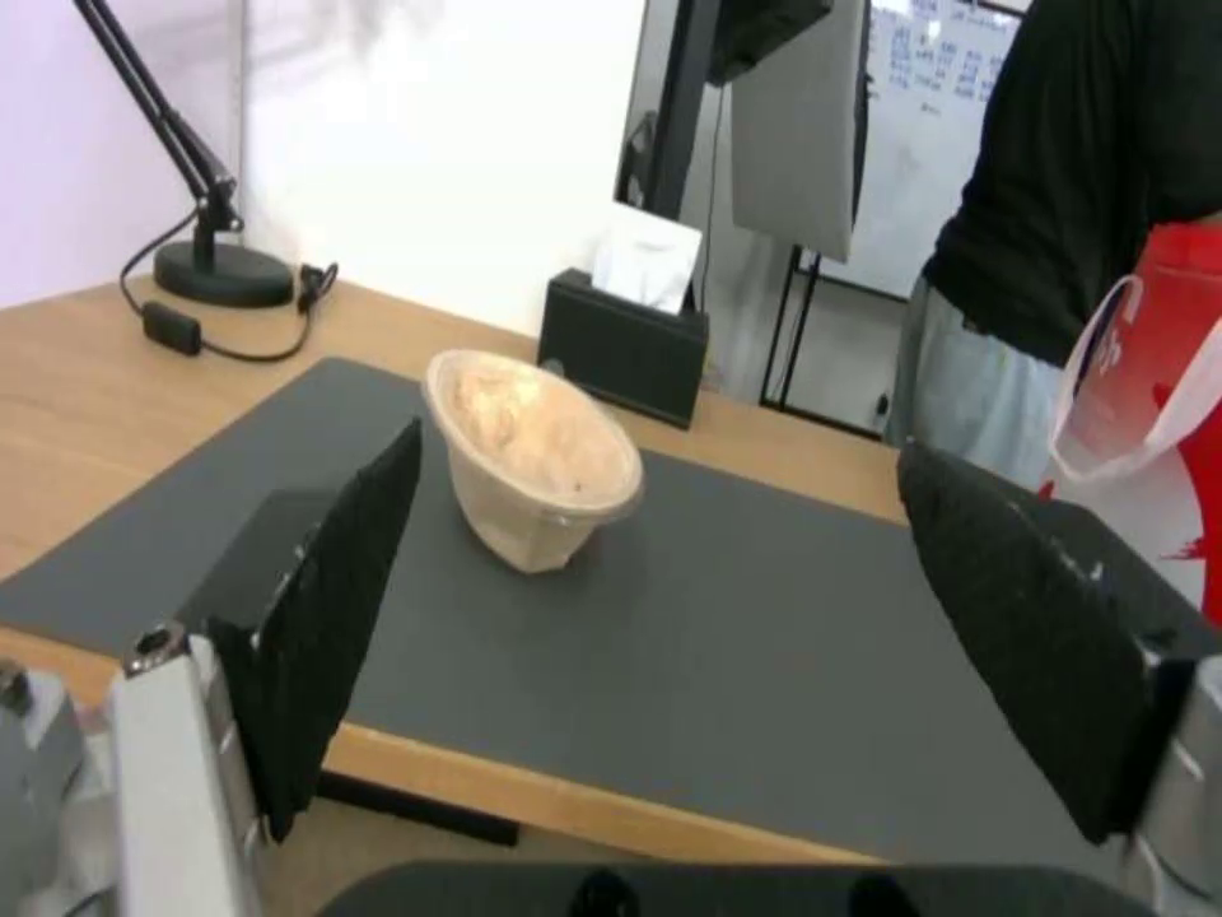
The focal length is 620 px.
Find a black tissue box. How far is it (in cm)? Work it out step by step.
Pixel: (634, 354)
Edge pixels: (543, 319), (701, 374)
Apparent span = sqrt((701 - 543)^2 + (374 - 319)^2) = 167 px
Physical span: about 19.7 cm
Depth = focal length * physical span / apparent span = 620 * 19.7 / 167 = 73.1 cm
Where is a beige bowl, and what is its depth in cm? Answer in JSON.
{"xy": [541, 501], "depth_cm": 37.3}
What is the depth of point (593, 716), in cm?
35.0
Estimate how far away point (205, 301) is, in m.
0.650
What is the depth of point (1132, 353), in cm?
51.5
